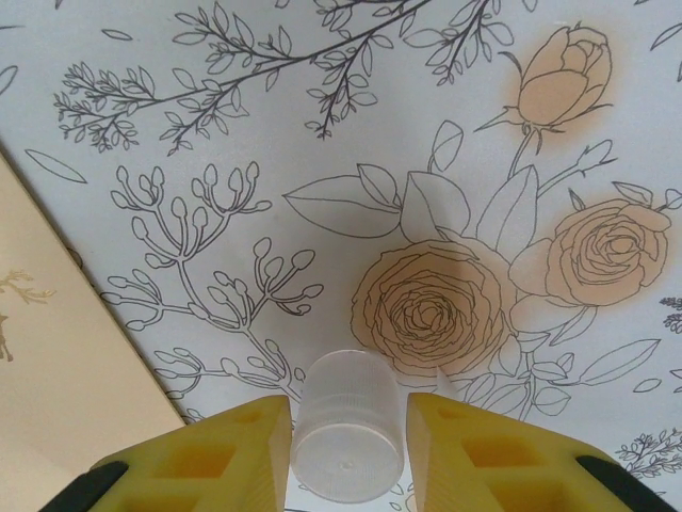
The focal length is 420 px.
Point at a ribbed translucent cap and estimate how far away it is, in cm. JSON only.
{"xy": [346, 447], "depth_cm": 8.4}
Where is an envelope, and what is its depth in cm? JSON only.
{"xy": [81, 399], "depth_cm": 11.4}
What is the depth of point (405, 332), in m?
0.103
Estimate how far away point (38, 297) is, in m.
0.102
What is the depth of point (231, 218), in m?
0.095
